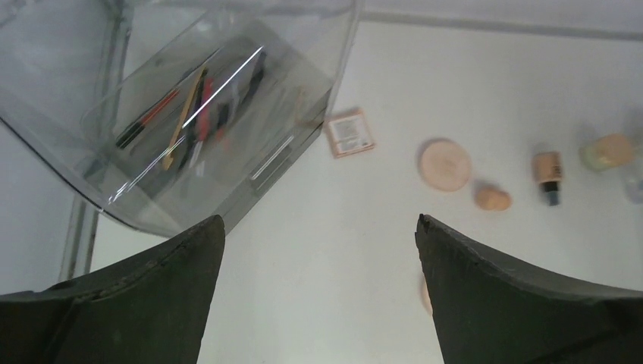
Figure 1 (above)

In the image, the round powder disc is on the right.
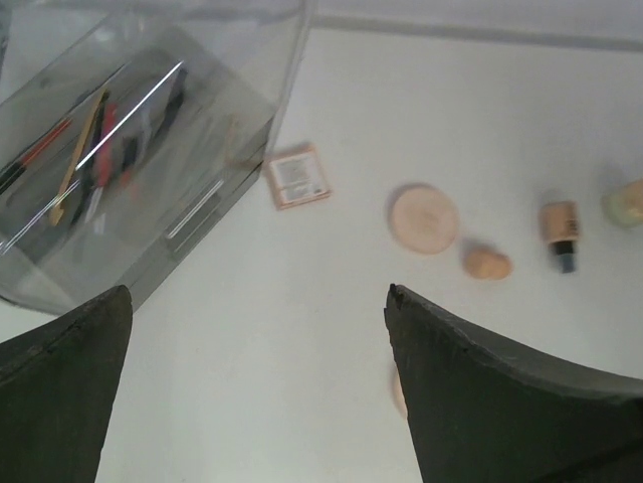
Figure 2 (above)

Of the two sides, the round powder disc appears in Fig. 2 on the right.
